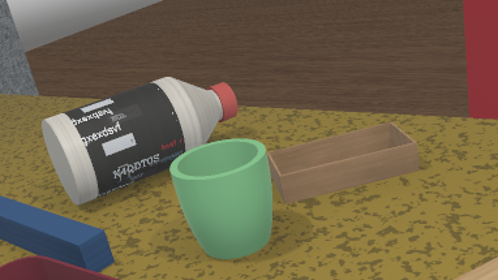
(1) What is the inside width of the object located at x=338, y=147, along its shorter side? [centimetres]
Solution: about 4.2 cm
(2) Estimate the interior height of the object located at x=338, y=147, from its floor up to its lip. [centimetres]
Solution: about 1.8 cm
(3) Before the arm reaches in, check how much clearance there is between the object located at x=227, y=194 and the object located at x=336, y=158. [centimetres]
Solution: about 2.3 cm
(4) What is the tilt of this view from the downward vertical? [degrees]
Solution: about 70 deg
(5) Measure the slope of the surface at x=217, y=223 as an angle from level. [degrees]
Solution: about 83 deg
